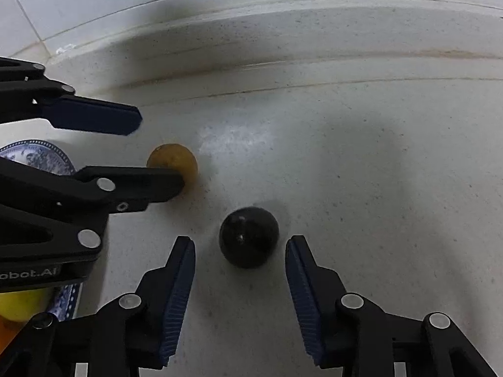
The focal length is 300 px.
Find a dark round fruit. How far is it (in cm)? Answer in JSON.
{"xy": [250, 231], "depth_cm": 12.4}
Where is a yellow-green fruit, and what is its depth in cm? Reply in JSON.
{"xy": [17, 306], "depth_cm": 10.6}
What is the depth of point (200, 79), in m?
0.222
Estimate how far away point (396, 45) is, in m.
0.193
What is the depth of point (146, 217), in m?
0.160
